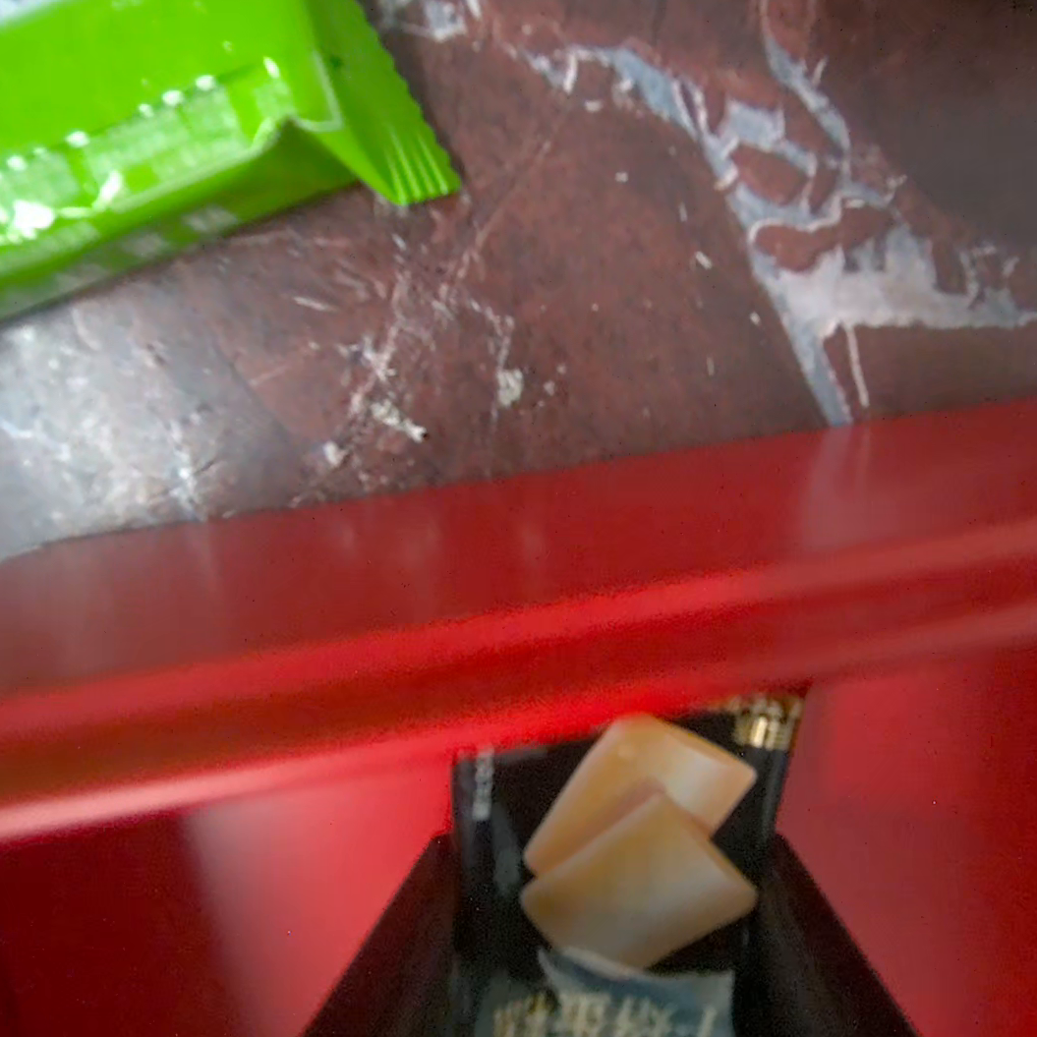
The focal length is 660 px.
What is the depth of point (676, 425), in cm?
9.4
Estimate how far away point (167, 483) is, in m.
0.088
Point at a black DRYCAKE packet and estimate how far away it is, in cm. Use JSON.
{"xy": [594, 1003], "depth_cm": 7.3}
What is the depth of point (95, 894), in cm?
9.3
